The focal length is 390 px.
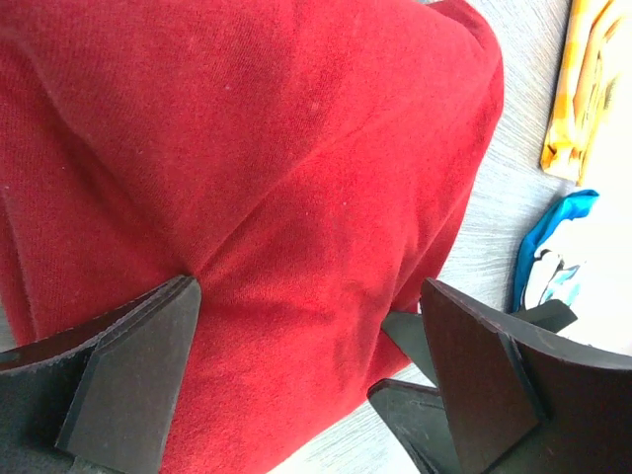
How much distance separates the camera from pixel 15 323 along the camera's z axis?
11.1 centimetres

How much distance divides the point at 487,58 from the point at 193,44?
6.82 inches

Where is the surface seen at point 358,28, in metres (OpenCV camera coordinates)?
(0.016, -0.080, 0.145)

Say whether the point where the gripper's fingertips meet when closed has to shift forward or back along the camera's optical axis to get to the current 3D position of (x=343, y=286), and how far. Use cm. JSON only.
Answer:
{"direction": "forward", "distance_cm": 4.2}

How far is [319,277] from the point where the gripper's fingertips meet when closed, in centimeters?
2.6

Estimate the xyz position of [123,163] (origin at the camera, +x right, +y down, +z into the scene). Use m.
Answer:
(-0.057, -0.022, 0.113)

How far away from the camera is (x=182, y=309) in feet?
0.425

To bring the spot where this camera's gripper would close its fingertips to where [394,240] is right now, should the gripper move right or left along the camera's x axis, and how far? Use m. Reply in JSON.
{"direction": "right", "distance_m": 0.045}

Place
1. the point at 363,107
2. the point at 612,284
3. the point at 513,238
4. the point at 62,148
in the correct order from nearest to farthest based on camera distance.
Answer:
the point at 62,148
the point at 363,107
the point at 513,238
the point at 612,284

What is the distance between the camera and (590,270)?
0.646 m

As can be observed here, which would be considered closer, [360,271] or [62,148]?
[62,148]

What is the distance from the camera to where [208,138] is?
4.92 inches

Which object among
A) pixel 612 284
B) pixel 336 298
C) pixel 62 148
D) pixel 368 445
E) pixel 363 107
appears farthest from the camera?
pixel 612 284

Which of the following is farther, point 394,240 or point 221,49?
point 394,240

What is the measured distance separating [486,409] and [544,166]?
444 millimetres

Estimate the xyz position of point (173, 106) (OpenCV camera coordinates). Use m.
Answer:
(-0.043, -0.040, 0.115)

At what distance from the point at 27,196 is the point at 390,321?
0.212 metres

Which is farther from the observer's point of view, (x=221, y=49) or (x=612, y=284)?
(x=612, y=284)

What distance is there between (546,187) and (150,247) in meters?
0.522

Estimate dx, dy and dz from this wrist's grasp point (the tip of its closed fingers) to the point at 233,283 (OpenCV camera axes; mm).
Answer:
(-29, -1, 2)

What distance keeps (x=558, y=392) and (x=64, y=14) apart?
0.135 m

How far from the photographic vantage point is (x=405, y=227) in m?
0.214

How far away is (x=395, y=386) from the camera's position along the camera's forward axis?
170mm

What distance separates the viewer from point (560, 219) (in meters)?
0.502

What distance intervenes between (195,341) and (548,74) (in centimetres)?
45.2

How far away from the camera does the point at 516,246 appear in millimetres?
466

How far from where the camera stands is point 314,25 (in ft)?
0.435
